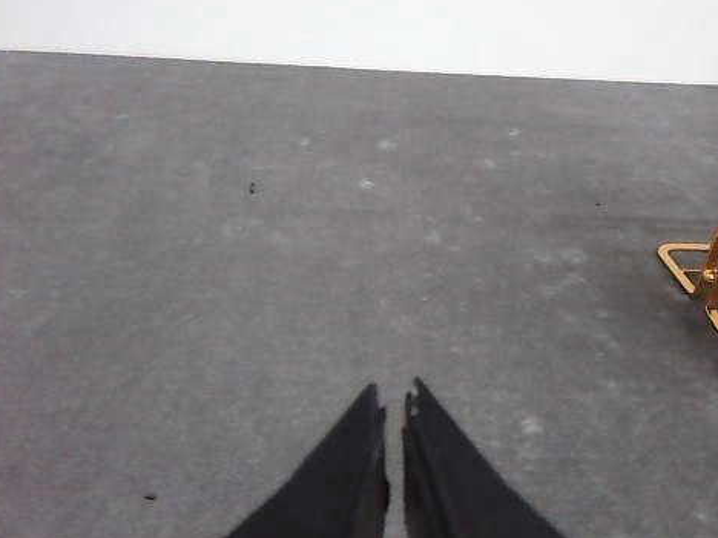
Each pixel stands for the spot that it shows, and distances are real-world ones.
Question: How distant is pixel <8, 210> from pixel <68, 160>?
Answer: 7.4 cm

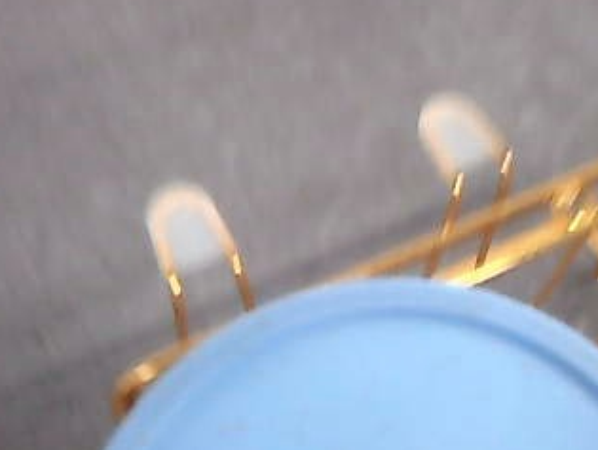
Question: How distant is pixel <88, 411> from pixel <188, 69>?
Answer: 19.1 cm

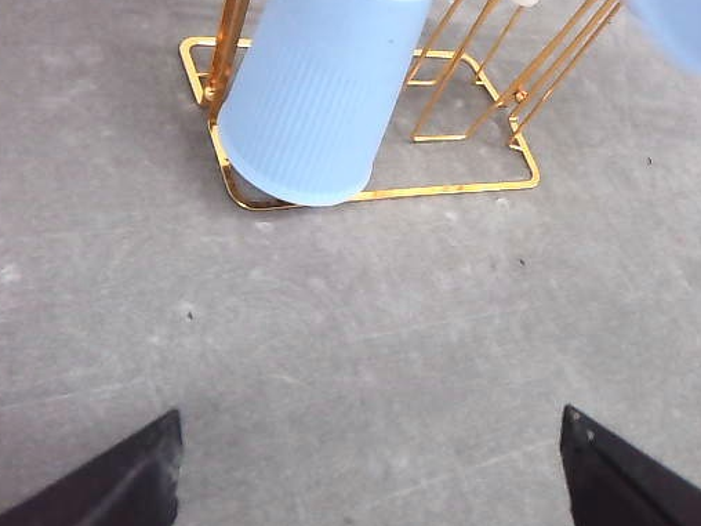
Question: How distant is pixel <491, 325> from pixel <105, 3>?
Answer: 30.6 cm

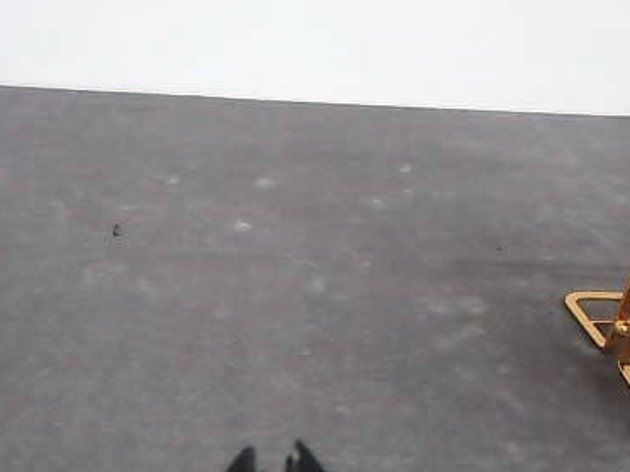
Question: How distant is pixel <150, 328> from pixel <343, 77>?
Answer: 40.3 cm

